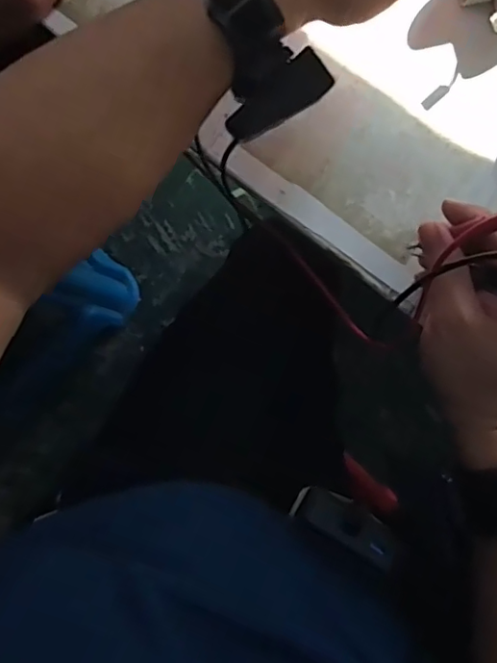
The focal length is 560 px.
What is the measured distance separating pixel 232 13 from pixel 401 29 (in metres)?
0.193

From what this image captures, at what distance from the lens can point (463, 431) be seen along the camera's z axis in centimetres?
31.9

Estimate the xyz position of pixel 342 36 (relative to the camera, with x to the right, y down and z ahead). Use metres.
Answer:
(0.077, -0.240, 0.415)

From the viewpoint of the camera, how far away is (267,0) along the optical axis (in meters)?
0.286

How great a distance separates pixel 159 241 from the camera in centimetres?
120.1

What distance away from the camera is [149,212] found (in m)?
1.201

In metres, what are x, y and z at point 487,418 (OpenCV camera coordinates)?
(0.138, 0.047, 0.313)

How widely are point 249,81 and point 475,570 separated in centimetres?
32.7

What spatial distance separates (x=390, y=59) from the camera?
40.5 cm

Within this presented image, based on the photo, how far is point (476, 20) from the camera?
39.6 cm

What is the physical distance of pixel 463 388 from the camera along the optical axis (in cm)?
31.1

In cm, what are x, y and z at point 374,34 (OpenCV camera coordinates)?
(10.1, -23.8, 40.7)

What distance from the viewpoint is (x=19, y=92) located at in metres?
0.258

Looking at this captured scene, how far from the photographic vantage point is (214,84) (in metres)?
0.312
